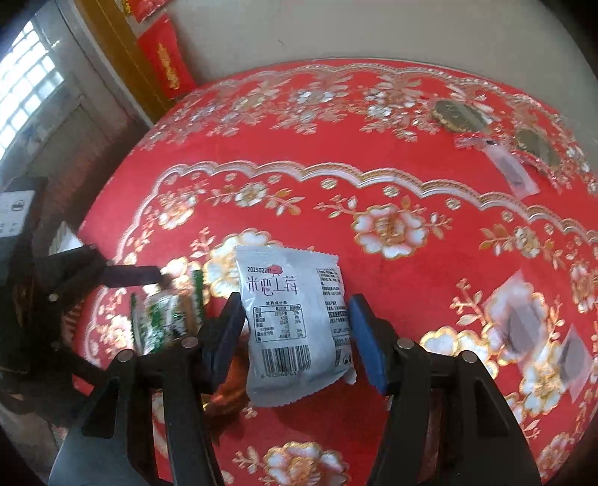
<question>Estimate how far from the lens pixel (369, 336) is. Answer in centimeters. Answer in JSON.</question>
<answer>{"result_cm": 8.2}</answer>
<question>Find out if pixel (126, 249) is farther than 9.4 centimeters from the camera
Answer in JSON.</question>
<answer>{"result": true}</answer>
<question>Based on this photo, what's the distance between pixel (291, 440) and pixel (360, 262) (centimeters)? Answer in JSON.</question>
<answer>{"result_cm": 12.1}</answer>
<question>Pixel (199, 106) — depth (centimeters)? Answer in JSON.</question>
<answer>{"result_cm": 36.1}</answer>
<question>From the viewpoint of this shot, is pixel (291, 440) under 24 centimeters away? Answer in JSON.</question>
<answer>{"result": true}</answer>
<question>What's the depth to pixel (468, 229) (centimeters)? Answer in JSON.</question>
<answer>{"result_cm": 12.9}</answer>
